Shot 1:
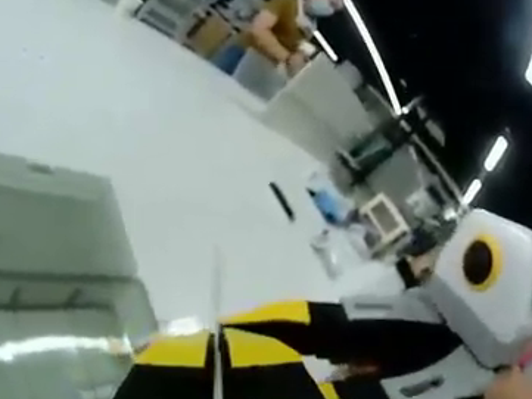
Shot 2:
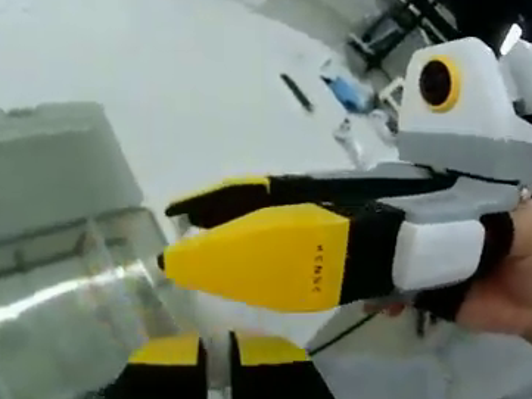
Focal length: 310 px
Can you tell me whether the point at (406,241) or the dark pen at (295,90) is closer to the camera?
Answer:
the point at (406,241)
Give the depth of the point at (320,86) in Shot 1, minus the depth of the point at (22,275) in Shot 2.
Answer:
40.6 inches
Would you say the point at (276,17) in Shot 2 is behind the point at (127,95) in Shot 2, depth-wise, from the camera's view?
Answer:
yes
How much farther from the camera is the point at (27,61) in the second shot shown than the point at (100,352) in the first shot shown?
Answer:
1.8 inches
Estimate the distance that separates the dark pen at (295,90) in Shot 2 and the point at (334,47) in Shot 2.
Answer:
approx. 40.6 inches
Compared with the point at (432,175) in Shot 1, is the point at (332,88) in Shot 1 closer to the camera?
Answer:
yes
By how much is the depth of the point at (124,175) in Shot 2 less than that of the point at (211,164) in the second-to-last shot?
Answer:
14.7 inches
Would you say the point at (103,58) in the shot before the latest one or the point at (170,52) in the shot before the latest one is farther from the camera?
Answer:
the point at (170,52) in the shot before the latest one
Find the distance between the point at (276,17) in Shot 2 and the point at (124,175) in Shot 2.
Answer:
approx. 42.4 inches
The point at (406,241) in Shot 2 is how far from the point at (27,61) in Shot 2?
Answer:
approx. 15.8 inches
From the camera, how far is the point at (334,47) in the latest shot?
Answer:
approx. 59.7 inches
